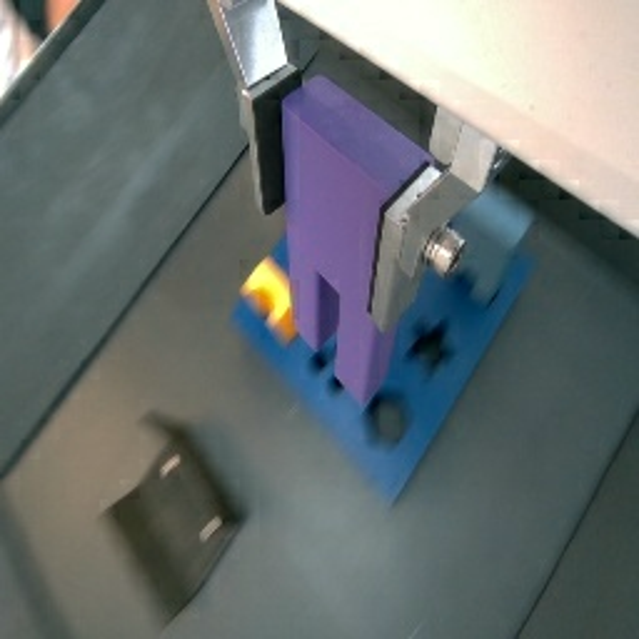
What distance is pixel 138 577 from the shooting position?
0.45 m

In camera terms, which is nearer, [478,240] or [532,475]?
[478,240]

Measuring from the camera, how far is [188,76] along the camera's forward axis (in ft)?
1.67

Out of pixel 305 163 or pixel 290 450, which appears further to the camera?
pixel 290 450

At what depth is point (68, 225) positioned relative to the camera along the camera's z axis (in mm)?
487

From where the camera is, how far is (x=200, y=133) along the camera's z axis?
526 millimetres

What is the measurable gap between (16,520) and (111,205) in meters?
0.33

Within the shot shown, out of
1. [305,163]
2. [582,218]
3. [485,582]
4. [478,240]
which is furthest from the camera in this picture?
[582,218]

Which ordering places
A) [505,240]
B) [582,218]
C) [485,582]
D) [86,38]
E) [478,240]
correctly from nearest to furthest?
[505,240] → [478,240] → [485,582] → [582,218] → [86,38]

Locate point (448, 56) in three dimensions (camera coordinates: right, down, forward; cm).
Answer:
(2.5, -3.6, 7.1)

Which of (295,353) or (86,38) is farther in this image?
(86,38)

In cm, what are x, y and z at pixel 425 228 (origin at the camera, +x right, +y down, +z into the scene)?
(3.1, -1.9, 10.6)

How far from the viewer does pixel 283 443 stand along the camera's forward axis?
1.468 feet

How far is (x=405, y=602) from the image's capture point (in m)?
0.39

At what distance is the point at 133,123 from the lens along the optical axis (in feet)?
1.63

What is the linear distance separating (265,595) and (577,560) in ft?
1.00

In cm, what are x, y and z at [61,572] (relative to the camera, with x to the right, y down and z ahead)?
(-30.4, 23.0, 46.6)

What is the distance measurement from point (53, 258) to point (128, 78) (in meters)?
0.20

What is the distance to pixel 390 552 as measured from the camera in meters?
0.40

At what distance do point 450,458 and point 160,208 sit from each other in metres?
0.43

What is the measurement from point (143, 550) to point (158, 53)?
17.77 inches

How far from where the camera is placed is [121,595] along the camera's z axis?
1.460 feet

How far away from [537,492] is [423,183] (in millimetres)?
370
